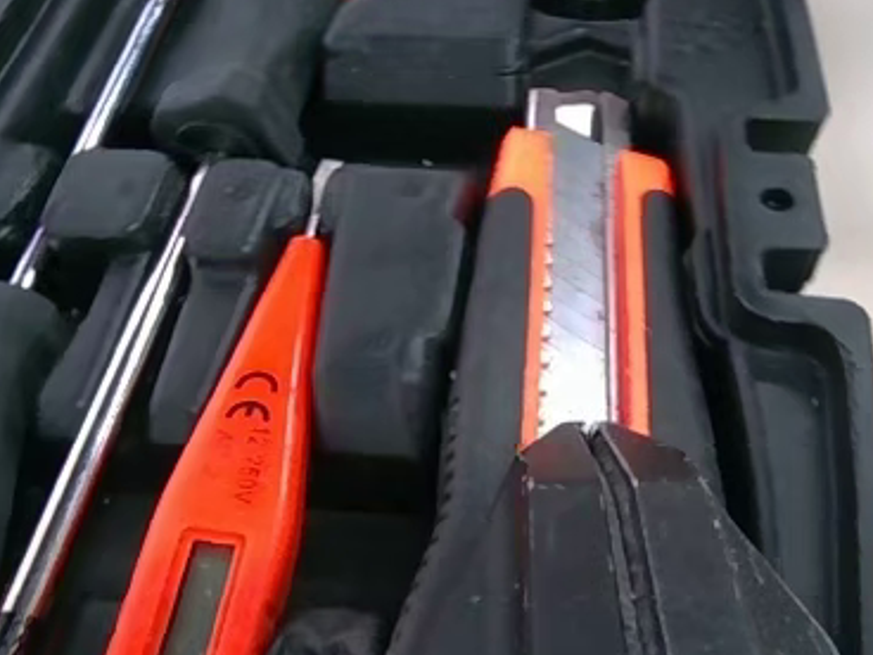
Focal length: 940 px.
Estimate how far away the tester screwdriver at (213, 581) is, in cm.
11.1
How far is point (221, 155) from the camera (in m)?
0.154
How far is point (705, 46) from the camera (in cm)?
16.0
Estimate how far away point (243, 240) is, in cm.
13.8
